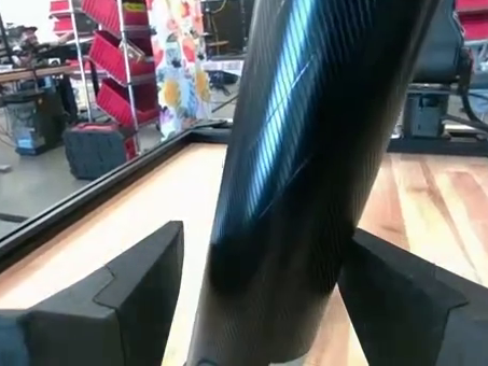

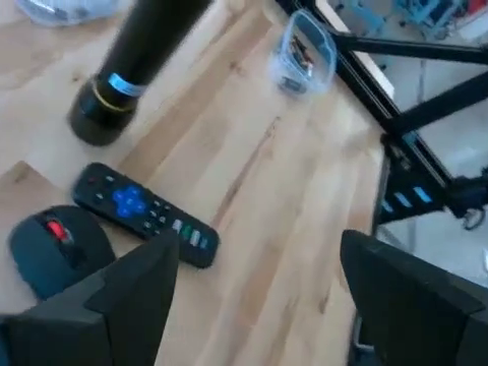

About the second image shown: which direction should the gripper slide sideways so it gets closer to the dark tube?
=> left
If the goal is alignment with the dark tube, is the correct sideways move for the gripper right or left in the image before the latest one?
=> right
